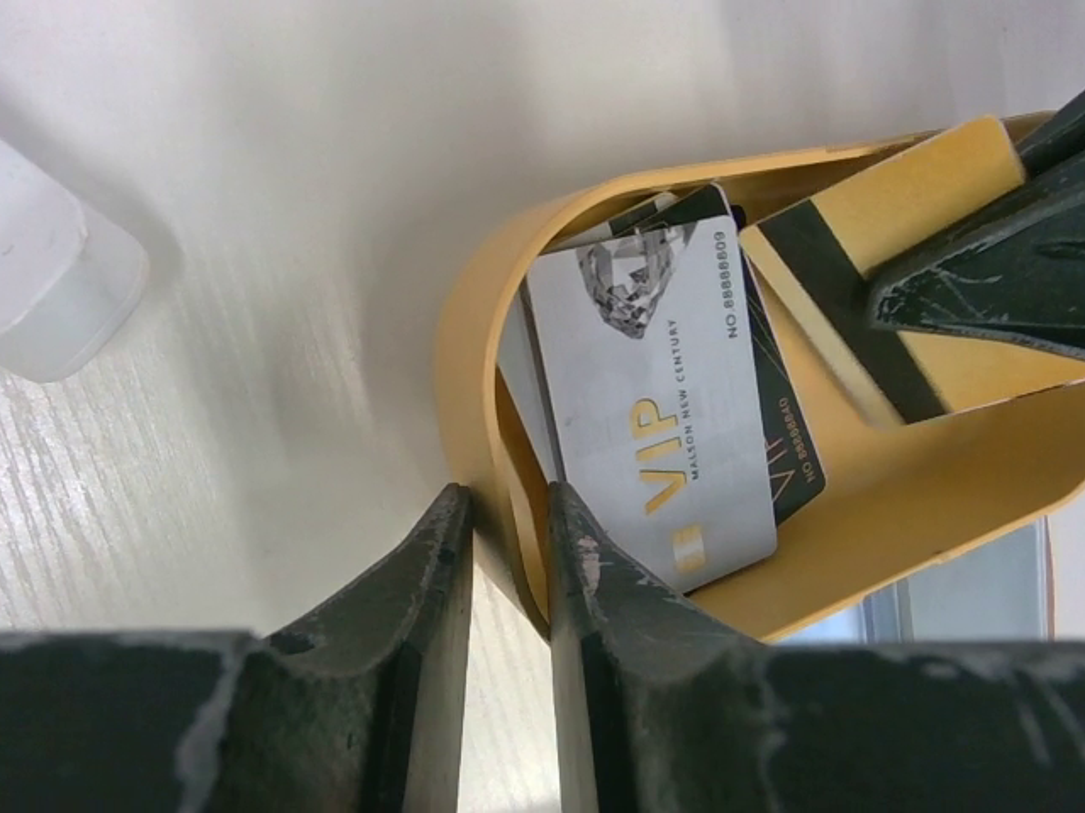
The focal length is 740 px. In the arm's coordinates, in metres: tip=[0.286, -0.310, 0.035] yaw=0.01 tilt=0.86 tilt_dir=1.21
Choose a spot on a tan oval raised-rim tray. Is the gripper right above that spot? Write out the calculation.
Tan oval raised-rim tray: at (948, 481)
Going straight down, the gripper lands at: (509, 500)
Offset right in the image ≈ 0.134 m
Offset up in the image ≈ -0.009 m (measured in the arm's xy plane; from this camera angle, the point appears above the landing spot)
Image right, in the arm's axes = (cos(yaw), sin(yaw)) = (cos(0.01), sin(0.01)) = (1.000, 0.010)
Image up, in the arm's axes = (-sin(yaw), cos(yaw)) = (-0.010, 1.000)
Move = offset right × image right + offset up × image up = 0.134 × (1.000, 0.010) + (-0.009) × (-0.010, 1.000) = (0.134, -0.008) m
New position = tip + move = (0.286, -0.310) + (0.134, -0.008) = (0.420, -0.318) m
Distance to move = √(0.134² + (-0.008)²) = 0.134 m
Lined up (within 0.02 m)? 0.134 ≥ 0.02, so no
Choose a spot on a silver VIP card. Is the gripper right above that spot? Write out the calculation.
Silver VIP card: at (639, 297)
Going straight down, the gripper lands at: (509, 500)
Offset right in the image ≈ 0.030 m
Offset up in the image ≈ 0.041 m
Image right, in the arm's axes = (cos(yaw), sin(yaw)) = (cos(0.01), sin(0.01)) = (1.000, 0.010)
Image up, in the arm's axes = (-sin(yaw), cos(yaw)) = (-0.010, 1.000)
Move = offset right × image right + offset up × image up = 0.030 × (1.000, 0.010) + 0.041 × (-0.010, 1.000) = (0.030, 0.041) m
New position = tip + move = (0.286, -0.310) + (0.030, 0.041) = (0.316, -0.269) m
Distance to move = √(0.030² + 0.041²) = 0.051 m
Lined up (within 0.02 m)? 0.051 ≥ 0.02, so no
